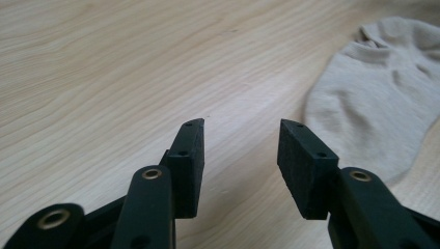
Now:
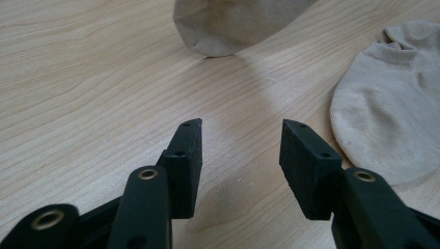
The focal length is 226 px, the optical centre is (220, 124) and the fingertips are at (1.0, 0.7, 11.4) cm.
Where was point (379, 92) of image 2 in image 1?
[352, 93]
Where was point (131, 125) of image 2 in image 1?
[106, 137]
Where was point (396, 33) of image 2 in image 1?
[372, 31]
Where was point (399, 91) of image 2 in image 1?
[373, 91]
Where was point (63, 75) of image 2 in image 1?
[38, 90]
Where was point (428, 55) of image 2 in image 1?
[403, 52]
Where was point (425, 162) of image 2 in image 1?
[398, 162]
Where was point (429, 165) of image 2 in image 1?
[401, 165]
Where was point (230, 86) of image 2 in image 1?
[206, 93]
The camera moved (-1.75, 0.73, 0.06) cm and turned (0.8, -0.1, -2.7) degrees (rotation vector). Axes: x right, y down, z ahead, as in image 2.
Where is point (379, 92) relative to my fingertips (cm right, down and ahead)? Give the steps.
Same point in image 1: (352, 93)
Lens distortion: small
Without the rotation = (352, 93) rotated by (-0.8, 0.1, 2.7) degrees = (354, 102)
Parallax in x = 354 - 379 = -25 px
Pixels from centre = 354 - 220 = 134 px
Depth = (focal length * move right - pixels from centre * move ahead) / parallax = (226 * (-1.75) - 134 * 0.06) / (-25) = (-395.5 - 8.04) / (-25) = -403.54 / (-25) = 16.1 cm
Right of the camera = (x - centre x) * depth / focal length = (379 - 220) * 16.1 / 226 = 11.3 cm
Down from the camera = (y - centre y) * depth / focal length = (92 - 124) * 16.1 / 226 = -2.3 cm
Offset = (right, down, depth) - fingertips = (11.3, -2.3, 16.1) - (1.0, 0.7, 11.4) = (10.3, -3.0, 4.7) cm
Between the fingers? no
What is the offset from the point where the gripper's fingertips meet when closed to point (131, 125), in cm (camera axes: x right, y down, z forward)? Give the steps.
Same point in image 1: (106, 137)
Lens distortion: small
Without the rotation = (106, 137) rotated by (-0.8, 0.1, 2.7) degrees = (106, 135)
Parallax in x = 106 - 131 = -25 px
Pixels from centre = 106 - 220 = -114 px
Depth = (focal length * move right - pixels from centre * move ahead) / parallax = (226 * (-1.75) - (-114) * 0.06) / (-25) = (-395.5 - (-6.84)) / (-25) = -388.66 / (-25) = 15.5 cm
Right of the camera = (x - centre x) * depth / focal length = (131 - 220) * 15.5 / 226 = -6.1 cm
Down from the camera = (y - centre y) * depth / focal length = (125 - 124) * 15.5 / 226 = 0.1 cm
Offset = (right, down, depth) - fingertips = (-6.1, 0.1, 15.5) - (1.0, 0.7, 11.4) = (-7.1, -0.6, 4.1) cm
Between the fingers? no
